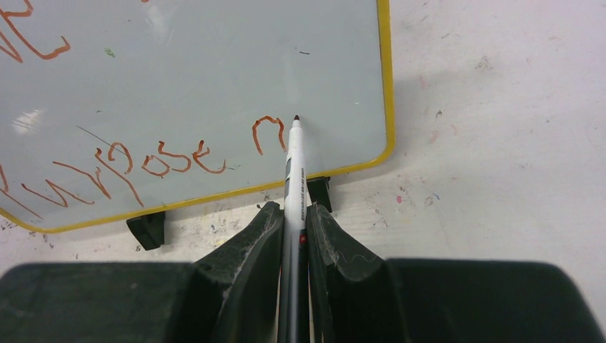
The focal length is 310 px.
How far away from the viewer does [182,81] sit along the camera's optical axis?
0.164 m

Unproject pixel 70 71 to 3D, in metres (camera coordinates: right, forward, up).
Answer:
(-0.121, 0.161, 0.052)

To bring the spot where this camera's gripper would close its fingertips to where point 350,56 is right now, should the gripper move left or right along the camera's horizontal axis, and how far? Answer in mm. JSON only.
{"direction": "right", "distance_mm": 28}

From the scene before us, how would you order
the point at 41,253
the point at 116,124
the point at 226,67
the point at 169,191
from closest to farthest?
1. the point at 226,67
2. the point at 116,124
3. the point at 169,191
4. the point at 41,253

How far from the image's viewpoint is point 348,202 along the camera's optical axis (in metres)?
0.230

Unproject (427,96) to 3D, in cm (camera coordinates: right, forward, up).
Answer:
(9.9, 24.0, 5.8)

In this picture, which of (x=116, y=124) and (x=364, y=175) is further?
(x=364, y=175)

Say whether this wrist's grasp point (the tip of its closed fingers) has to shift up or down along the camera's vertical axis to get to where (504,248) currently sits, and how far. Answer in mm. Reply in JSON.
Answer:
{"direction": "down", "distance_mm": 31}

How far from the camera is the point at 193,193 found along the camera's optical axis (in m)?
0.226

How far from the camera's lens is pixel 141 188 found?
222mm

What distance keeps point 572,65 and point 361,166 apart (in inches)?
6.81

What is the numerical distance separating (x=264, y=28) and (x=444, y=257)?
0.591 ft

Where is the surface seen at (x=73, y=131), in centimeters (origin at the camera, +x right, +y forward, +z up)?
(-13.9, 18.7, 2.4)

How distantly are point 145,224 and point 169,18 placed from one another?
6.39 inches

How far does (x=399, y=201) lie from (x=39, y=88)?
0.754 feet

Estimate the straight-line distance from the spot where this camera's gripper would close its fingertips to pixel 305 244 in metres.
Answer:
0.035

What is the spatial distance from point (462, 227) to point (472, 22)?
0.554 feet

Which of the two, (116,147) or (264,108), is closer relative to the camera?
(264,108)

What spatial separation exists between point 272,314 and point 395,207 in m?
0.153

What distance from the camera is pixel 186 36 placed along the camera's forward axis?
14.9 cm

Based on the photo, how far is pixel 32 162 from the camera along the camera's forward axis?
20.4 centimetres

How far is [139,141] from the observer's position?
0.632ft

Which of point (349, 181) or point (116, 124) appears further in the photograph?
point (349, 181)

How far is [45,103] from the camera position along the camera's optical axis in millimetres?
174

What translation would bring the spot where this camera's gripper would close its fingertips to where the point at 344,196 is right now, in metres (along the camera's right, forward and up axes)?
(0.036, 0.083, -0.001)

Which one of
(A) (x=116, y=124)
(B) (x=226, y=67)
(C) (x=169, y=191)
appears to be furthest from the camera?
(C) (x=169, y=191)

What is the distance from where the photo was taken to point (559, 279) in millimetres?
32
